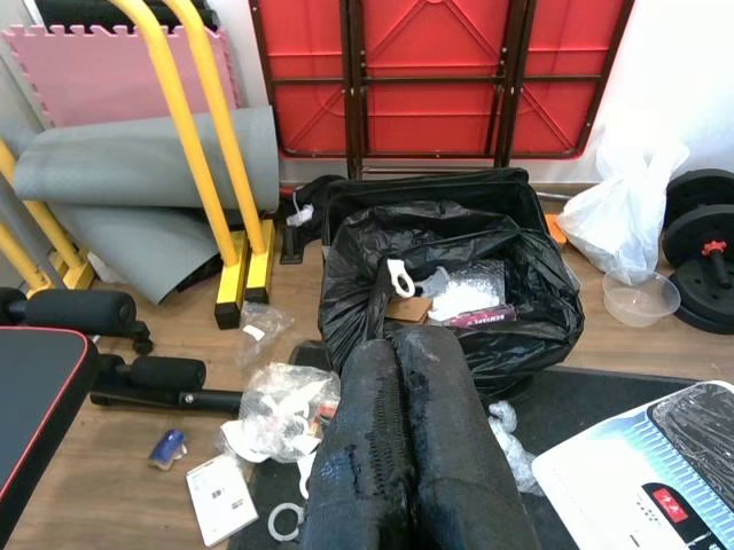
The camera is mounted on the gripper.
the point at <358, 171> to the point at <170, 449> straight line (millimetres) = 835
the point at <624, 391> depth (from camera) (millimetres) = 1010
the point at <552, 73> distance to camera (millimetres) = 1150
